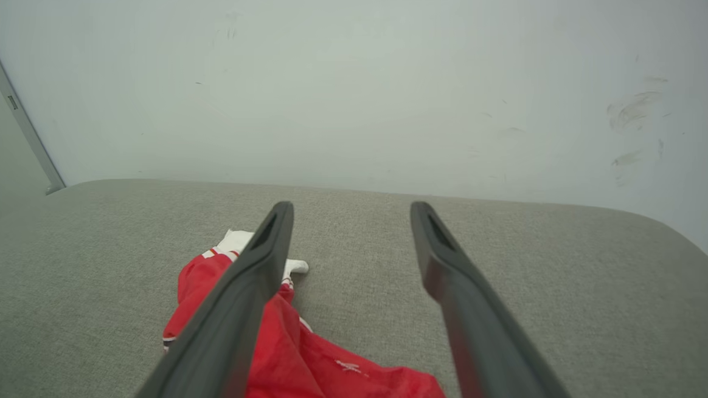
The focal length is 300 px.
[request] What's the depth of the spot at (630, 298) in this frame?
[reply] About 0.286 metres.
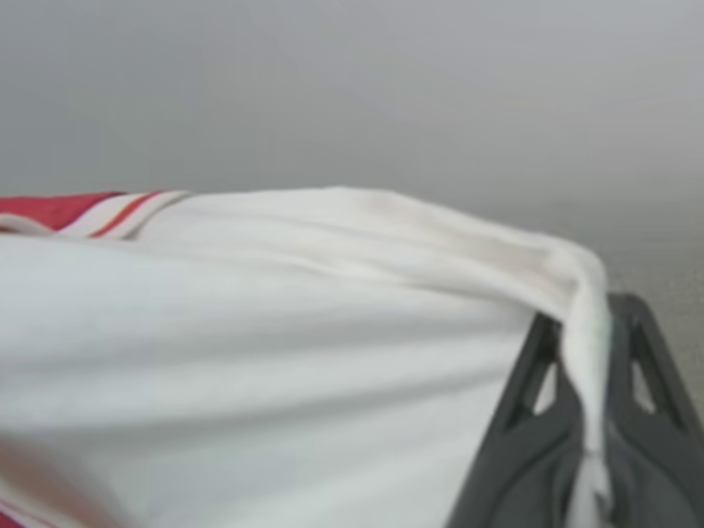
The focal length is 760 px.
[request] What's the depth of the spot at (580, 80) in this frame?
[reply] About 0.480 metres.
